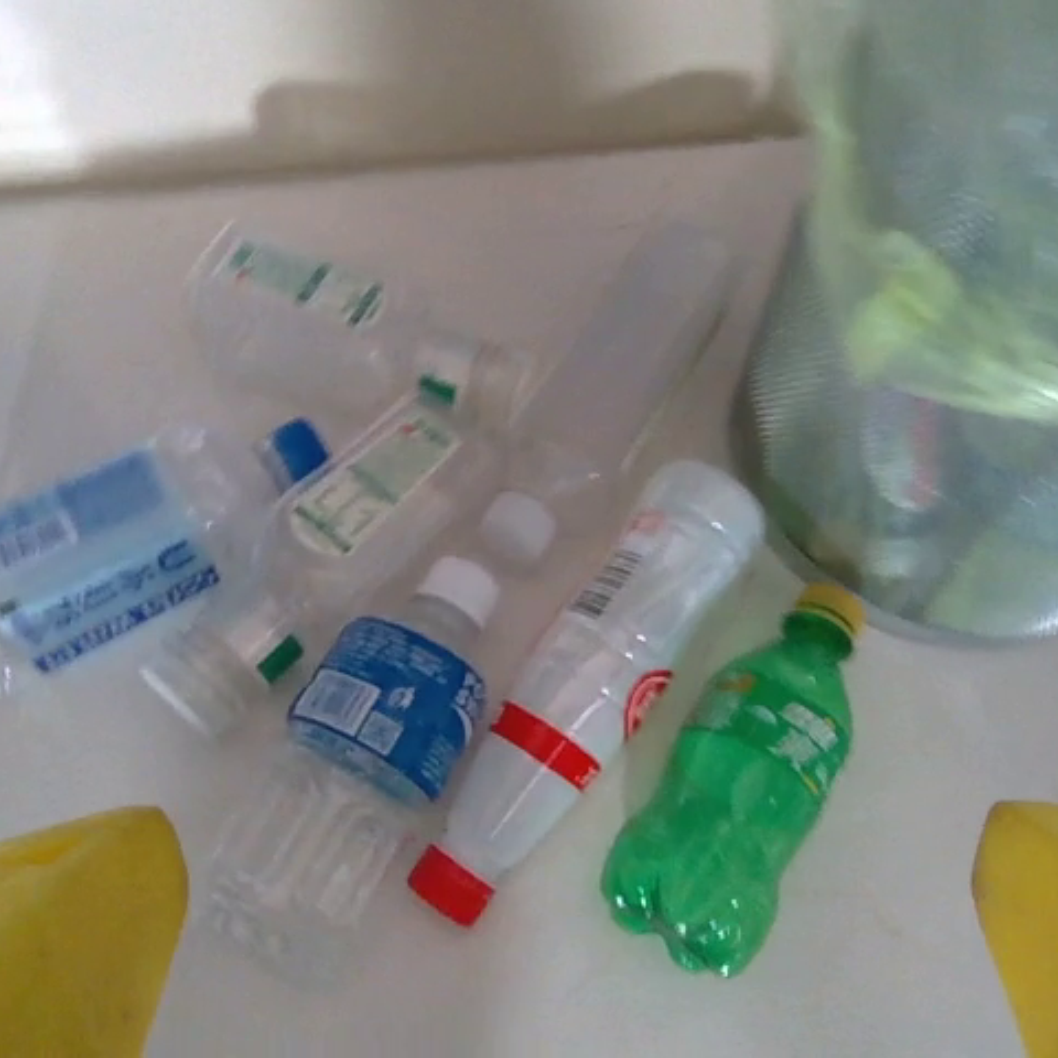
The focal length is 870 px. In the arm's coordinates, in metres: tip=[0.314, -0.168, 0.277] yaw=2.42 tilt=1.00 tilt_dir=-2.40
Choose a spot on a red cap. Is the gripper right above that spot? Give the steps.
Red cap: at (452, 884)
Going straight down, the gripper lands at: (470, 993)
Gap right in the picture ≈ -0.009 m
Gap up in the picture ≈ 0.033 m
Picture right, in the arm's axes = (cos(yaw), sin(yaw)) = (cos(2.42), sin(2.42)) = (-0.751, 0.661)
Picture up, in the arm's axes = (-sin(yaw), cos(yaw)) = (-0.661, -0.751)
Move = gap right · picture right + gap up · picture up = -0.009 · (-0.751, 0.661) + 0.033 · (-0.661, -0.751) = (-0.015, -0.031) m
New position = tip + move = (0.314, -0.168) + (-0.015, -0.031) = (0.299, -0.199) m
Distance to move = √((-0.015)² + (-0.031)²) = 0.034 m
Lined up (within 0.02 m)? 0.034 ≥ 0.02, so no
